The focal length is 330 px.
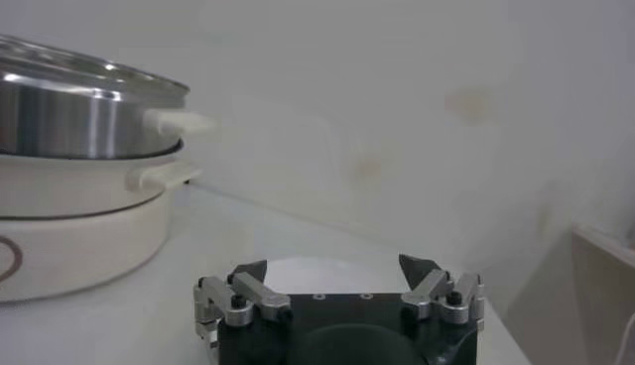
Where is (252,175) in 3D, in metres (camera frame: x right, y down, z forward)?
(-0.144, -0.029, 0.697)

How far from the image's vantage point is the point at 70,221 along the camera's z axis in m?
0.304

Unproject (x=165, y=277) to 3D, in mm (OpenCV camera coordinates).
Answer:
(-191, 109, 401)

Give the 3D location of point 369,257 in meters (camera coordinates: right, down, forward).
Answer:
(0.093, 0.130, 0.617)

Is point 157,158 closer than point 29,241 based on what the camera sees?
No

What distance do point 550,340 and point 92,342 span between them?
0.862 meters

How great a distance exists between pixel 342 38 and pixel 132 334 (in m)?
0.568

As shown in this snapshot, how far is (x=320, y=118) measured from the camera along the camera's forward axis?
2.150ft

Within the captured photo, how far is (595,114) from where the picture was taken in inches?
23.72

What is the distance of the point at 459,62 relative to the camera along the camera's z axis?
1.980 feet

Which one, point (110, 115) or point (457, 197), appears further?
point (457, 197)

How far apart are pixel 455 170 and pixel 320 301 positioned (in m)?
0.568

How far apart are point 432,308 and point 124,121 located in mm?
306

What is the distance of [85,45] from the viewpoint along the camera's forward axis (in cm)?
67.5

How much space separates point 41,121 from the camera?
260 mm

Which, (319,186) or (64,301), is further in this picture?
(319,186)

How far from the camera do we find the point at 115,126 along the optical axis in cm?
30.0

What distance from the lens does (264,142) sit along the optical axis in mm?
678

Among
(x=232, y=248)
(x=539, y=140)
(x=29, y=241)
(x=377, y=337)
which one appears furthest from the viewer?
(x=539, y=140)

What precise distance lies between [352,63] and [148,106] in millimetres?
412

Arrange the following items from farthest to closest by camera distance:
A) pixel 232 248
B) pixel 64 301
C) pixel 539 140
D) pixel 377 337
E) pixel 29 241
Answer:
pixel 539 140
pixel 232 248
pixel 64 301
pixel 29 241
pixel 377 337

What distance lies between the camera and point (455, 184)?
66.1 centimetres

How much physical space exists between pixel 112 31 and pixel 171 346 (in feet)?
2.162
